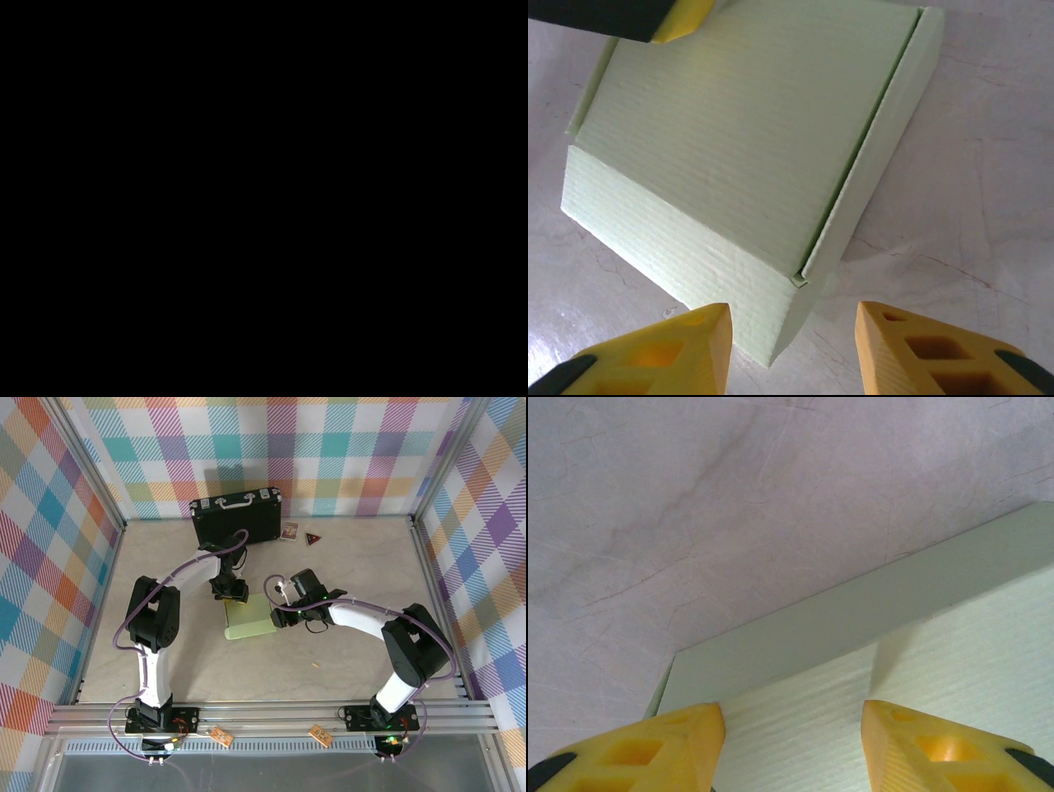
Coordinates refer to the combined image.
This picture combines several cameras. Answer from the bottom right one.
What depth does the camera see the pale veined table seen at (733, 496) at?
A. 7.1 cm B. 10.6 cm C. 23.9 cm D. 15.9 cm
B
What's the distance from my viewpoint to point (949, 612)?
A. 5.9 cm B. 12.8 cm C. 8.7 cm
C
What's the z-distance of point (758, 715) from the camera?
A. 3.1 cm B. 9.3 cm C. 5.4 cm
B
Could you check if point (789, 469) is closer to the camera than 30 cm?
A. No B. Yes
B
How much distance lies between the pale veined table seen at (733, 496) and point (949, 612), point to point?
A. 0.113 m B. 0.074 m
B
